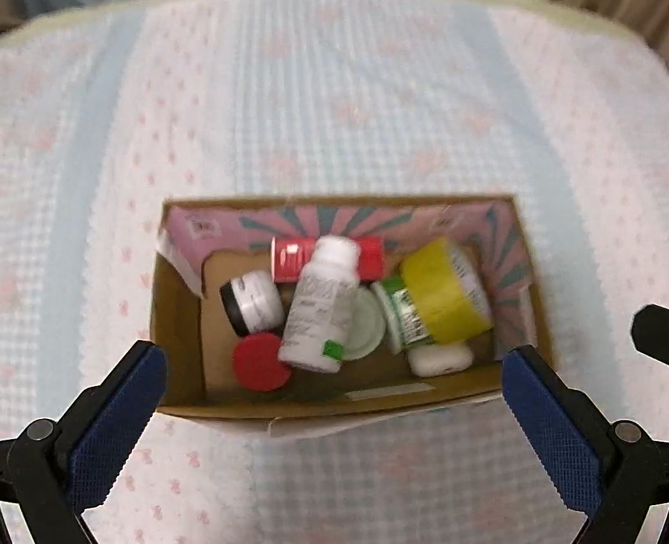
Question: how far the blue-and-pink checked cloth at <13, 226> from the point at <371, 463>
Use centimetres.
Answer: 47.5 centimetres

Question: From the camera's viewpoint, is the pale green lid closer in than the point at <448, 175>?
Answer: yes

